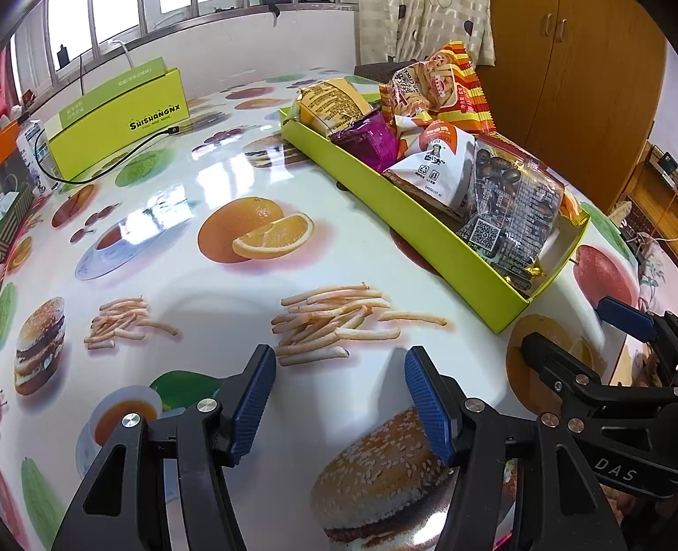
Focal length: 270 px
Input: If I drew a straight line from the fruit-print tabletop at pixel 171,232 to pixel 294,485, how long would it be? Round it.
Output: 18 centimetres
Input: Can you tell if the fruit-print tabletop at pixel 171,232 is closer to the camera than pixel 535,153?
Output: yes
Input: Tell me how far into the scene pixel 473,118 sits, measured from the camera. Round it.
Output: 16 centimetres
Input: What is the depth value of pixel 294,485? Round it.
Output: 9 centimetres
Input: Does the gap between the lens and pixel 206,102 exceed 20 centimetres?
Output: yes
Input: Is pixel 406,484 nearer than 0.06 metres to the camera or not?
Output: no
